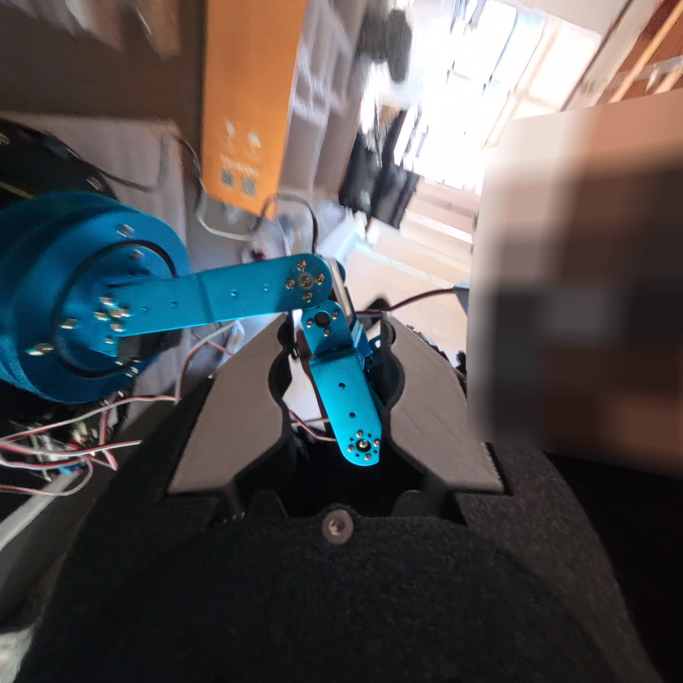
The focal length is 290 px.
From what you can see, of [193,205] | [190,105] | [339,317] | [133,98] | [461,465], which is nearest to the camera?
[461,465]

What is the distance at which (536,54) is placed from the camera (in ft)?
14.322

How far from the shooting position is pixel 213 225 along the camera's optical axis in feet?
1.215

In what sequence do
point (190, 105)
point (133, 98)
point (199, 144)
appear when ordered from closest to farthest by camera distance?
point (133, 98), point (190, 105), point (199, 144)

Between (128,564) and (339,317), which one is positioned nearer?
(128,564)

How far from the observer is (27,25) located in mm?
149

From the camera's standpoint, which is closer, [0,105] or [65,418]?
[0,105]

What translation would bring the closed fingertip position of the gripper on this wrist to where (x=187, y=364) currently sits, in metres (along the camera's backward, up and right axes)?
(-0.287, -0.050, -0.236)

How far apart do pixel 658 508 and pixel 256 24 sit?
47.1 centimetres

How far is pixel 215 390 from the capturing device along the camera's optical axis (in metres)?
0.086

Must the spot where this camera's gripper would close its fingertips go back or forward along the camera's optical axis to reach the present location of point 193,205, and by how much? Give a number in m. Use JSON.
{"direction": "forward", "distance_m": 0.167}

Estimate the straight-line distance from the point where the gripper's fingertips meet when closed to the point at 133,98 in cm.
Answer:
23.5

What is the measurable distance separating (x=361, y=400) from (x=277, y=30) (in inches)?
12.28

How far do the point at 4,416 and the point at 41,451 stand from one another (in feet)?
0.122

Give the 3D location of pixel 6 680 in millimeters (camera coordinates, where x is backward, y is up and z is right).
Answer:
(-298, -352, -348)

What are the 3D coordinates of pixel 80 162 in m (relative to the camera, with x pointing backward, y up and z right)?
(-0.187, 0.117, -0.170)

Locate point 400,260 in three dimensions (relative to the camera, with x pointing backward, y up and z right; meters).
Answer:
(-4.964, 1.402, 1.014)

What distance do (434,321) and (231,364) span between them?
3.851 metres

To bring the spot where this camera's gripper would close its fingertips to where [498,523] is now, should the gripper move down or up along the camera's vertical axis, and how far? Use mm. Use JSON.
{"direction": "down", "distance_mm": 50}

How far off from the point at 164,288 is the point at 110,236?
0.148ft

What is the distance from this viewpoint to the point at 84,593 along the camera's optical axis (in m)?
0.047

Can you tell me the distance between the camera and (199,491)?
0.201ft

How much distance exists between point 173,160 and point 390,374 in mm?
297

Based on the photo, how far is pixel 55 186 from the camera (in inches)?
6.95

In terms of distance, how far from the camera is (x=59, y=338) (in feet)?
0.468

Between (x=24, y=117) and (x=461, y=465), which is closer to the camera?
(x=461, y=465)

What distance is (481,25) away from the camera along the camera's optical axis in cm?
439.5
